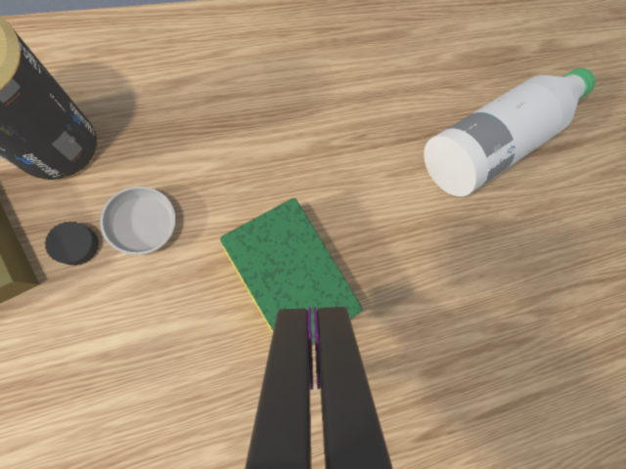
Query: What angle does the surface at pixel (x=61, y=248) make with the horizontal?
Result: about 0 degrees
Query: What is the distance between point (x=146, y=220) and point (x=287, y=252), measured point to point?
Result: about 0.124 metres
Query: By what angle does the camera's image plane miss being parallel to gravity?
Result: about 75 degrees
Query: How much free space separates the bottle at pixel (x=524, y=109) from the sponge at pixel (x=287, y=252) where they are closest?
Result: about 0.140 metres
